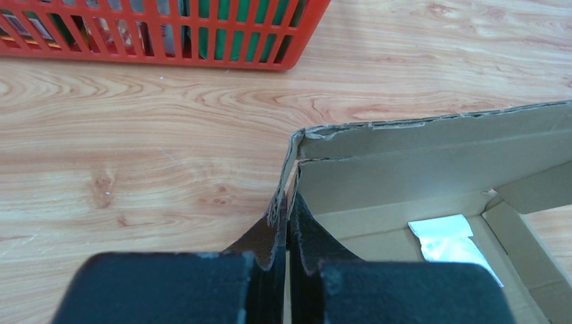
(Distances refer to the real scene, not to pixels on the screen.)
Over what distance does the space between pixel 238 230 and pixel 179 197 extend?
0.055 m

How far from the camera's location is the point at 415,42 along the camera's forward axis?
0.390 m

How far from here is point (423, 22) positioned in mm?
413

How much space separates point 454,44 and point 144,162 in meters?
0.426

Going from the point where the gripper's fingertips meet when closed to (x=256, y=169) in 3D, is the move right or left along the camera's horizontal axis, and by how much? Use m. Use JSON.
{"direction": "left", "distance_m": 0.030}

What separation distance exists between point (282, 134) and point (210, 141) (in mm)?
68

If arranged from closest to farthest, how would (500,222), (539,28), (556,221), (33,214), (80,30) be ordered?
(33,214)
(80,30)
(500,222)
(556,221)
(539,28)

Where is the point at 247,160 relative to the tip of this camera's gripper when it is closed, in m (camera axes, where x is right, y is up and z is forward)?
(-0.038, 0.021, 0.114)

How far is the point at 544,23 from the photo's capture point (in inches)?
19.29

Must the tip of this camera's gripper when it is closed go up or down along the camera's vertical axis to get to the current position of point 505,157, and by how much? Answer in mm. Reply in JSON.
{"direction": "up", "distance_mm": 22}

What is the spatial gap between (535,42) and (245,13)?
0.488m

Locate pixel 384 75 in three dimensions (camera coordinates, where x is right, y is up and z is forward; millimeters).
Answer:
(113, 108, 350)

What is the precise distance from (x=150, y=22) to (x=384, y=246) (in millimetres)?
260

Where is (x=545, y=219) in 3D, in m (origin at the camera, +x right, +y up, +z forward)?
(0.276, -0.059, 0.313)

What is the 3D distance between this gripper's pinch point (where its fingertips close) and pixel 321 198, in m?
0.049

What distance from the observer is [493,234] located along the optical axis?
259mm

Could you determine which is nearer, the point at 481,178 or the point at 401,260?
the point at 481,178

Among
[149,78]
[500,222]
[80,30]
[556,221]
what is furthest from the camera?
[556,221]

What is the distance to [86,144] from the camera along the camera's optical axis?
0.237m

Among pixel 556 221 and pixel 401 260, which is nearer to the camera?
pixel 401 260

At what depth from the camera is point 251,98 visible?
0.292m

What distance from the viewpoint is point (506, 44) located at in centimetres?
43.8

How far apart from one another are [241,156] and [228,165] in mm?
14

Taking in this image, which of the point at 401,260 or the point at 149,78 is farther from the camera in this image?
the point at 149,78

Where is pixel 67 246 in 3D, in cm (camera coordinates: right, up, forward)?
(-15.9, -5.8, 20.4)

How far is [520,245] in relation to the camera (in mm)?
241

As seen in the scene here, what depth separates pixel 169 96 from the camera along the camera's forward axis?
0.893ft
